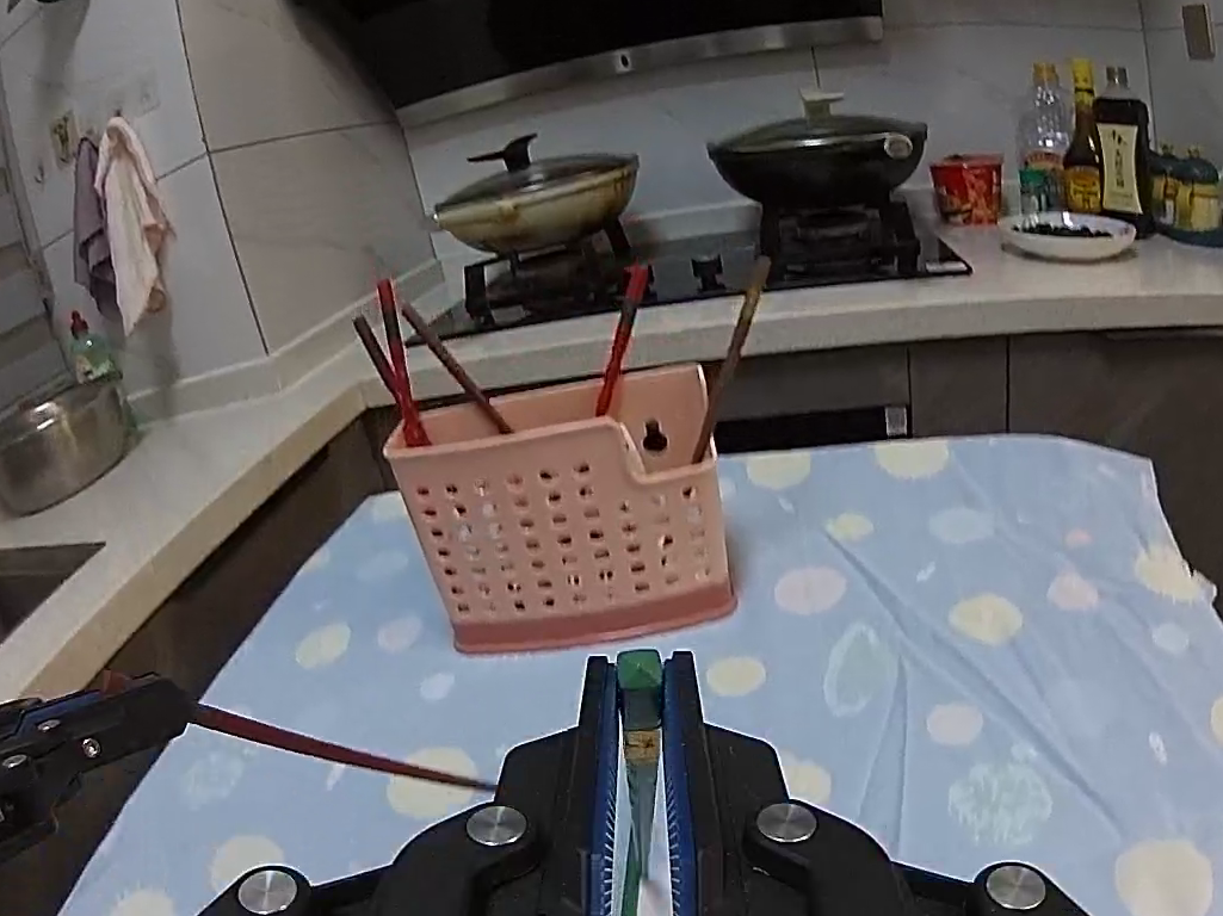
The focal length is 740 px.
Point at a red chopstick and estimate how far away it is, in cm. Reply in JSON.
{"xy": [389, 308], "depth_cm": 42.0}
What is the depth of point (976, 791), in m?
0.30
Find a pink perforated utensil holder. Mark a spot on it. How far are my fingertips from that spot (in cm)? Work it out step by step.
Where the fingertips would meet: pixel (649, 703), depth ~ 12.9 cm
Pink perforated utensil holder: pixel (575, 528), depth ~ 41.9 cm
Forward = object depth - fingertip depth = 41.9 - 12.9 = 29.0 cm
Right of the fingertips ~ -4.0 cm
Down from the fingertips ~ -2.0 cm
Total distance = sqrt(forward**2 + right**2 + down**2) = sqrt(29.0**2 + (-4.0)**2 + (-2.0)**2) = 29.3 cm
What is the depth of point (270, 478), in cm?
72.7
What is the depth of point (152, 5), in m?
0.67
